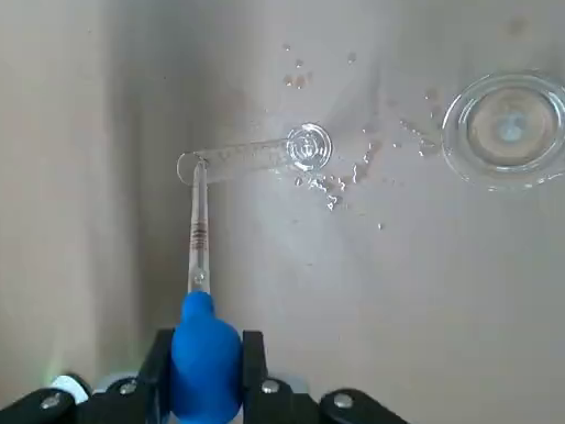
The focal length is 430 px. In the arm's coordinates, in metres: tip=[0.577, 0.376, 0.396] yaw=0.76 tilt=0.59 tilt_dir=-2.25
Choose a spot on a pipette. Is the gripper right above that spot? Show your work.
Pipette: at (201, 298)
Spot straight below the gripper: (421, 193)
Offset right in the image ≈ -0.008 m
Offset up in the image ≈ 0.016 m (measured parallel to the ground, though from here the point appears below the landing spot)
Image right, in the arm's axes = (cos(yaw), sin(yaw)) = (cos(0.76), sin(0.76)) = (0.725, 0.689)
Image up, in the arm's axes = (-sin(yaw), cos(yaw)) = (-0.689, 0.725)
Move = offset right × image right + offset up × image up = -0.008 × (0.725, 0.689) + 0.016 × (-0.689, 0.725) = (-0.017, 0.006) m
Target = tip + move = (0.577, 0.376) + (-0.017, 0.006) = (0.560, 0.382) m
Distance to move = √((-0.017)² + 0.006²) = 0.018 m
Lined up (within 0.02 m)? 0.018 < 0.02, so yes
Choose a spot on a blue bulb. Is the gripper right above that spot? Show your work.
Blue bulb: at (203, 360)
Spot straight below the gripper: (421, 193)
Offset right in the image ≈ 0.013 m (measured parallel to the ground, though from here the point appears left of the landing spot)
Offset up in the image ≈ 0.011 m (measured parallel to the ground, though from here the point appears below the landing spot)
Image right, in the arm's axes = (cos(yaw), sin(yaw)) = (cos(0.76), sin(0.76)) = (0.725, 0.689)
Image up, in the arm's axes = (-sin(yaw), cos(yaw)) = (-0.689, 0.725)
Move = offset right × image right + offset up × image up = 0.013 × (0.725, 0.689) + 0.011 × (-0.689, 0.725) = (0.002, 0.017) m
Target = tip + move = (0.577, 0.376) + (0.002, 0.017) = (0.579, 0.393) m
Distance to move = √(0.002² + 0.017²) = 0.017 m
Lined up (within 0.02 m)? 0.017 < 0.02, so yes
